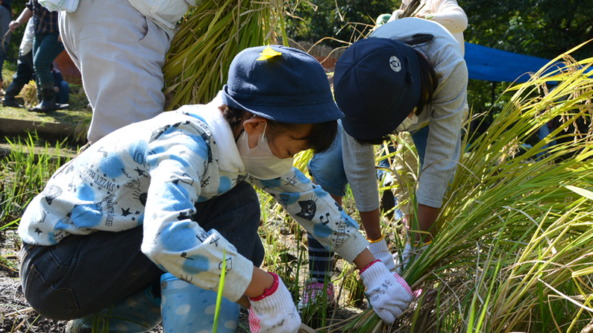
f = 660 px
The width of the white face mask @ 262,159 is 0.12 metres.
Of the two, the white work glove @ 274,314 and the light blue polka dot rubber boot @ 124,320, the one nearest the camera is the white work glove.
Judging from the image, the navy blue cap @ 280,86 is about 0.23 metres long.
